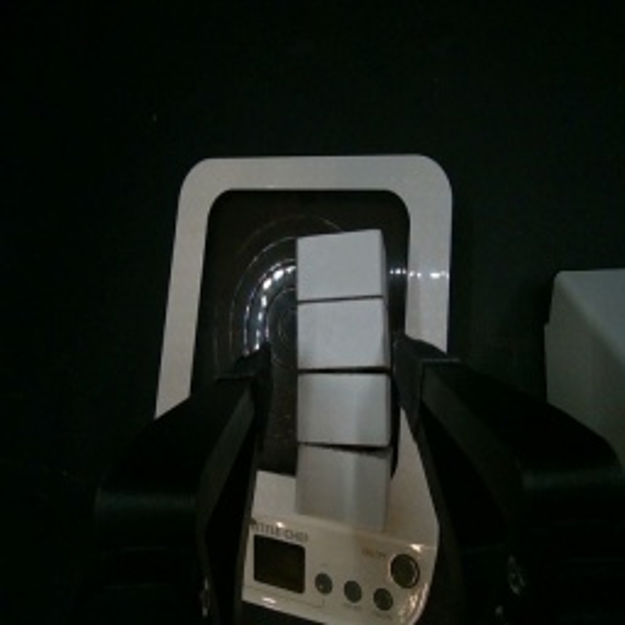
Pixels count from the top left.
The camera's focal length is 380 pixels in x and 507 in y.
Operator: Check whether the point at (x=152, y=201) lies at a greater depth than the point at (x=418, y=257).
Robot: Yes.
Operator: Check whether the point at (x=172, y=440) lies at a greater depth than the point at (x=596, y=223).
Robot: No.
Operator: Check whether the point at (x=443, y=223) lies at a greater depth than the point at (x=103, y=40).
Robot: No.
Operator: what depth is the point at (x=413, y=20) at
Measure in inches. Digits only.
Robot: 8.4
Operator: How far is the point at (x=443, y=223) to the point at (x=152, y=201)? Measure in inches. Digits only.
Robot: 7.0
